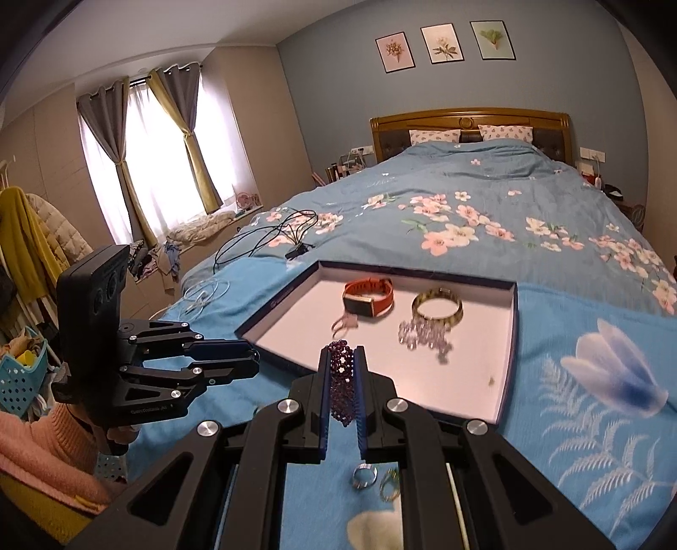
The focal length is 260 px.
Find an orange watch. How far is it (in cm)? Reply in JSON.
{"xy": [358, 304], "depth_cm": 31.4}
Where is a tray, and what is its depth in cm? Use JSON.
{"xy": [290, 331], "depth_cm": 33.0}
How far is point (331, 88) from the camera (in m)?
2.06
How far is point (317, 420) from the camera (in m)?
0.07
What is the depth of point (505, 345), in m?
0.23
